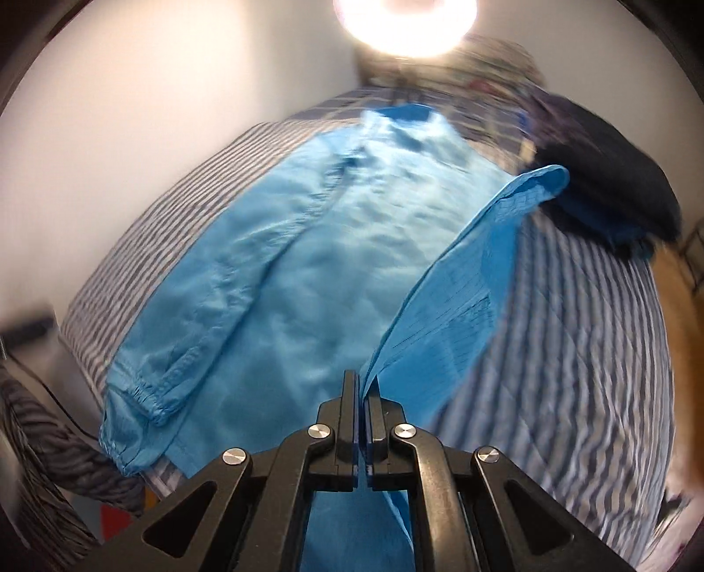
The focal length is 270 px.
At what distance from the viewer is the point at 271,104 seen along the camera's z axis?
67.7 centimetres

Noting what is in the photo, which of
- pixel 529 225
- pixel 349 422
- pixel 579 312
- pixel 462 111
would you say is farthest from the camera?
pixel 462 111

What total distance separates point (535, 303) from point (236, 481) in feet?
0.955

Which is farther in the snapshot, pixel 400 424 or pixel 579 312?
pixel 579 312

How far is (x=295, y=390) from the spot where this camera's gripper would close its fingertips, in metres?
0.090

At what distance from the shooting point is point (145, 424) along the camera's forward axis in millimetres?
198

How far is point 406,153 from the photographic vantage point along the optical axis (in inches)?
16.11

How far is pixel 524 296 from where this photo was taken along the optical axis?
0.786 feet

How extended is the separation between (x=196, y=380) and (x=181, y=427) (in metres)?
0.050

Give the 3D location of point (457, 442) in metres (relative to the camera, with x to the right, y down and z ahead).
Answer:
(0.083, 0.104, 0.170)

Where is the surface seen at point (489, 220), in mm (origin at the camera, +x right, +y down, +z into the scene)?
(83, -46, 136)

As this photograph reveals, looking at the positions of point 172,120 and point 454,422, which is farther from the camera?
point 172,120

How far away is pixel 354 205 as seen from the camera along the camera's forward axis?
1.059 ft

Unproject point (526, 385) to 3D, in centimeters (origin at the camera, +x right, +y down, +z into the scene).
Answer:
(15.5, 7.2, 18.8)

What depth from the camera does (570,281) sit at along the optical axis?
0.248 m

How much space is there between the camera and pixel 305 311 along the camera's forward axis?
0.243 m

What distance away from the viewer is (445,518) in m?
0.043

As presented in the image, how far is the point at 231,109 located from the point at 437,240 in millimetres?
679

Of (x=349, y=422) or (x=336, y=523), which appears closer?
(x=349, y=422)

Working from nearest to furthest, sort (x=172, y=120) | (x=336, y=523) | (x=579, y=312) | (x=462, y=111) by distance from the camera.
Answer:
(x=336, y=523) < (x=579, y=312) < (x=172, y=120) < (x=462, y=111)

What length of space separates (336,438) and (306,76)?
3.513ft

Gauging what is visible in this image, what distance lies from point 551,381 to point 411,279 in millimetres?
168

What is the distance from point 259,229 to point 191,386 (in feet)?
0.607

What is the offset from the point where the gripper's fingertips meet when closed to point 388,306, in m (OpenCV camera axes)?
(0.037, -0.033, 0.108)

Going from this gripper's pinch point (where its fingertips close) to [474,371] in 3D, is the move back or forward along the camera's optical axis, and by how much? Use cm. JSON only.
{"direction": "forward", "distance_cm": 7.1}

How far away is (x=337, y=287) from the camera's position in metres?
0.253

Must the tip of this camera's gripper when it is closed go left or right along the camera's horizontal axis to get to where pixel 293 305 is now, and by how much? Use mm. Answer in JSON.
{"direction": "left", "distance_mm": 48}
